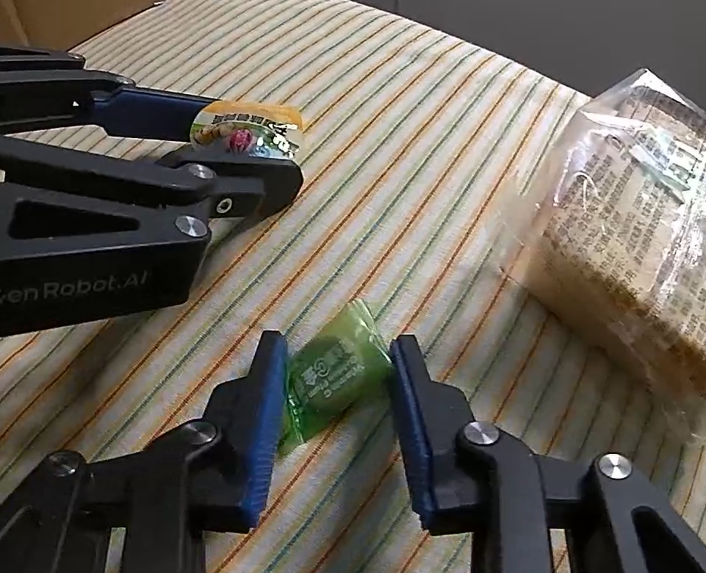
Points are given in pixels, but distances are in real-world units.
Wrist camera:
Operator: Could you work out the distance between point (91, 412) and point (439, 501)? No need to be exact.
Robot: 0.10 metres
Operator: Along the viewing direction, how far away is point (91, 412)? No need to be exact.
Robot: 0.12 metres
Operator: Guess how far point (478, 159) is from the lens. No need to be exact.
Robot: 0.17 metres
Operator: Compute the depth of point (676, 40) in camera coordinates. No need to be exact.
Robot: 0.35 metres
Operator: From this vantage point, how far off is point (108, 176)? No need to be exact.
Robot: 0.09 metres
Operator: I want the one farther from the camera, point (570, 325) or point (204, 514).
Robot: point (570, 325)
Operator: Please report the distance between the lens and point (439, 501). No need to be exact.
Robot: 0.07 metres
